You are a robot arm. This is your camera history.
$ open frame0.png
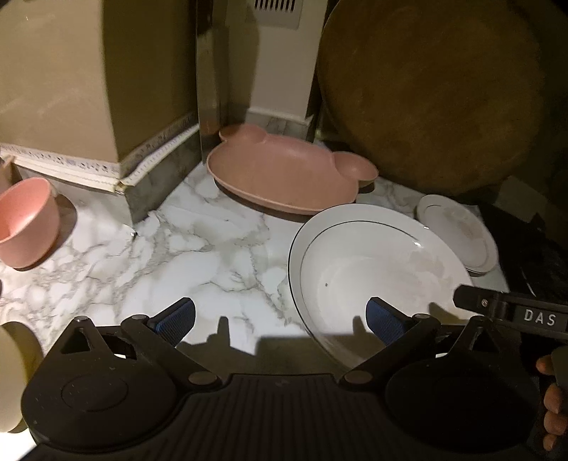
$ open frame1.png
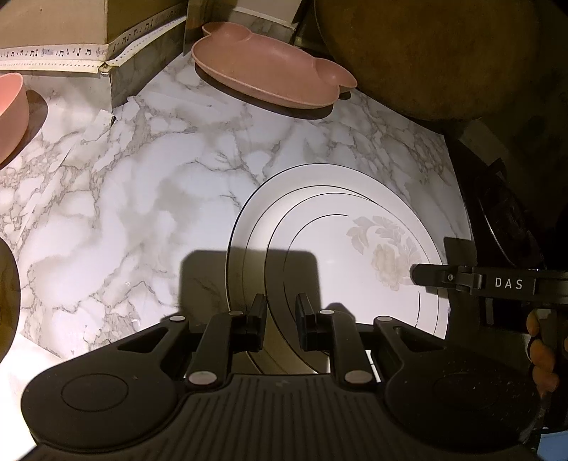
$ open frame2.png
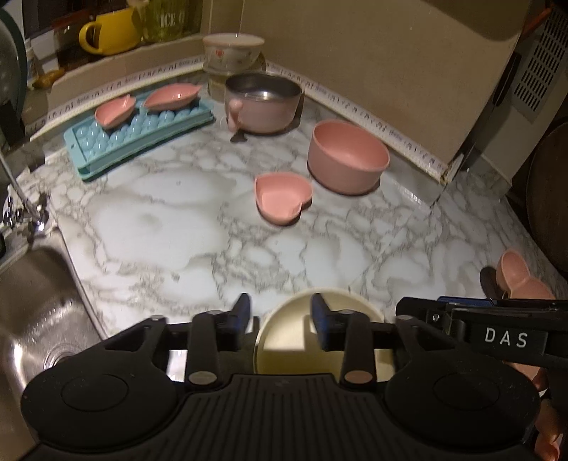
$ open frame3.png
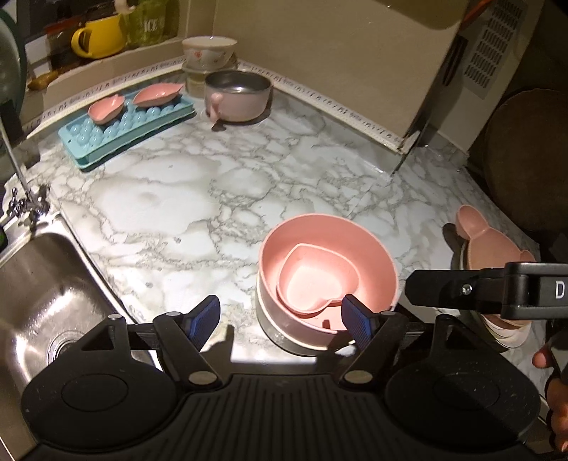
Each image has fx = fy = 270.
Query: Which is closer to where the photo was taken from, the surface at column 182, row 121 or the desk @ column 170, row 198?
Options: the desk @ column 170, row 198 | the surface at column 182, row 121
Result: the desk @ column 170, row 198
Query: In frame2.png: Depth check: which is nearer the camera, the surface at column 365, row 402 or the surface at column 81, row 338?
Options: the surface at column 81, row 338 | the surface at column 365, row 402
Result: the surface at column 365, row 402
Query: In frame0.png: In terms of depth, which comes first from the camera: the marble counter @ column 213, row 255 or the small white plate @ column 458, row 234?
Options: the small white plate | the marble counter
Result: the marble counter
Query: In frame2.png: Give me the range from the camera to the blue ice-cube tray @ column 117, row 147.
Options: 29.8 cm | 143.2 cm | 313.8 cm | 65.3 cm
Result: 29.8 cm
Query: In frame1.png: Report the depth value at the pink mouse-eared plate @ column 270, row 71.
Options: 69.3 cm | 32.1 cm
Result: 32.1 cm
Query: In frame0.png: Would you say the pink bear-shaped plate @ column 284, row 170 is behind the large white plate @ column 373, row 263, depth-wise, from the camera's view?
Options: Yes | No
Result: Yes
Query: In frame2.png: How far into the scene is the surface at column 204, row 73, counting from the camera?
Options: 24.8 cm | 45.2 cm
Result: 45.2 cm
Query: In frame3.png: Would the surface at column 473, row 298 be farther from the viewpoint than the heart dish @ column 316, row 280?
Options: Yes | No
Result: No
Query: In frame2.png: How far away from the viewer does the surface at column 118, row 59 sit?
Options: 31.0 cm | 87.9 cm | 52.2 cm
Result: 31.0 cm
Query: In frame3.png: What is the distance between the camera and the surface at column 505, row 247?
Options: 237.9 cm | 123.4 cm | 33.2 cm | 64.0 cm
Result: 33.2 cm
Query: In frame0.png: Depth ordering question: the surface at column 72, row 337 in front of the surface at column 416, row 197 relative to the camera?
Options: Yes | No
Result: Yes
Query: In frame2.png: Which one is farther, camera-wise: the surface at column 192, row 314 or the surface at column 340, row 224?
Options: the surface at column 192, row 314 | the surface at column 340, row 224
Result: the surface at column 340, row 224
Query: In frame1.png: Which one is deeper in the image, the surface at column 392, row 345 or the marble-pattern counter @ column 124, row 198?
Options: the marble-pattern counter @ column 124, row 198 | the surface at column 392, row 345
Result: the marble-pattern counter @ column 124, row 198
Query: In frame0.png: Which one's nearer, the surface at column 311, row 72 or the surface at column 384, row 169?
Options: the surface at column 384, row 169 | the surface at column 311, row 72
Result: the surface at column 311, row 72
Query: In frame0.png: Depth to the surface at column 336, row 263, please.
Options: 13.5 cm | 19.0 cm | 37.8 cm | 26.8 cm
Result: 26.8 cm
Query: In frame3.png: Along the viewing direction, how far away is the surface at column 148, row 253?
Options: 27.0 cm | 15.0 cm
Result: 27.0 cm
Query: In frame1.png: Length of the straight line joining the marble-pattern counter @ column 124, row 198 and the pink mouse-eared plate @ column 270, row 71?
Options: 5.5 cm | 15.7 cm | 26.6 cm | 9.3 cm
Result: 26.6 cm
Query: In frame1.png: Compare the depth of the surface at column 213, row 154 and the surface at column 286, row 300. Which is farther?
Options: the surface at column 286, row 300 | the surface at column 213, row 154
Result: the surface at column 213, row 154
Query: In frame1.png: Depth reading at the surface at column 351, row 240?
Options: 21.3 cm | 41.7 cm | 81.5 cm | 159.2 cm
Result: 21.3 cm
